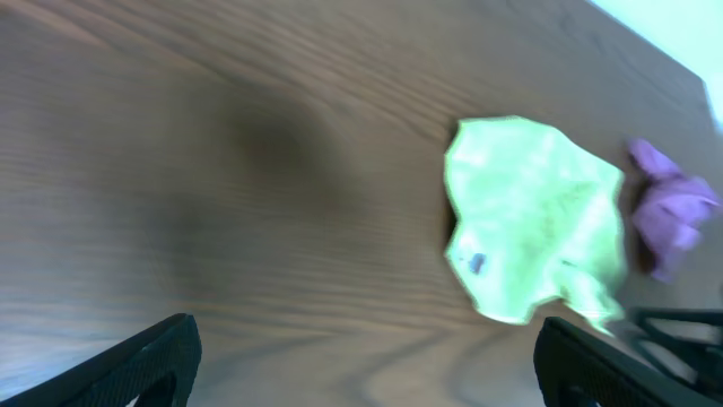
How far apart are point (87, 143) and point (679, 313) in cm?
50.2

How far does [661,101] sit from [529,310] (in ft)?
1.921

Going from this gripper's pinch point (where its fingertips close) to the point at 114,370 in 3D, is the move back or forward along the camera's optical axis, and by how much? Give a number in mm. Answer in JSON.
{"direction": "back", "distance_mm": 30}

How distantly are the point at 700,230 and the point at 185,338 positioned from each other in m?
0.869

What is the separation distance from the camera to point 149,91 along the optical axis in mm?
242

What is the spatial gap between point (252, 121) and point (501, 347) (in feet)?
1.004

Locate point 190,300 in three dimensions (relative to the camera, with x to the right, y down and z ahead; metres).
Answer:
(-0.109, 0.060, 0.229)

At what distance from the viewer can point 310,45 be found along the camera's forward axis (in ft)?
1.028

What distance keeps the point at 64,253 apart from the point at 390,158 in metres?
0.241

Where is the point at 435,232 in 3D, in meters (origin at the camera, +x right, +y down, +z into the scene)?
(0.067, 0.026, 0.342)

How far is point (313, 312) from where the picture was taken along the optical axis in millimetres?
268

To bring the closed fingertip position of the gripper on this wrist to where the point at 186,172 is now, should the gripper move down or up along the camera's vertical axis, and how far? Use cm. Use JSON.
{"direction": "up", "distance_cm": 5.5}

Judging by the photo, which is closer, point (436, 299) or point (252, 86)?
point (252, 86)

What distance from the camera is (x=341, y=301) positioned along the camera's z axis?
0.922 feet

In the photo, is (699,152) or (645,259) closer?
(645,259)

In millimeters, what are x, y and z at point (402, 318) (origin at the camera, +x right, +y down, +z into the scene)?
(32, 95, 305)

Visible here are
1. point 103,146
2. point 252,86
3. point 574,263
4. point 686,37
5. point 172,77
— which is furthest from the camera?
point 686,37

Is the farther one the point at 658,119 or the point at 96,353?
the point at 658,119

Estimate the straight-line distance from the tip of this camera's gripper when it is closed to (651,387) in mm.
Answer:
60

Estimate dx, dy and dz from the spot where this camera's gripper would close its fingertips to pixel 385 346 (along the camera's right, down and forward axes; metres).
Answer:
(0.019, 0.079, 0.196)

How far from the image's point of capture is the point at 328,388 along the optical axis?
26.2 cm

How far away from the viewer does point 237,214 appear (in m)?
0.255

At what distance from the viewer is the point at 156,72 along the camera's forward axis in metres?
0.246

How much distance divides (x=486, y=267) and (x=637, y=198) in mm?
380

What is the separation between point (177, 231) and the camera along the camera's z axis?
9.19 inches

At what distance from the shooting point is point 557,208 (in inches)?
16.39

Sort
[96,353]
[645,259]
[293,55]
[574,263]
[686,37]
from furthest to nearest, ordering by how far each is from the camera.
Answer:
[686,37], [645,259], [574,263], [293,55], [96,353]
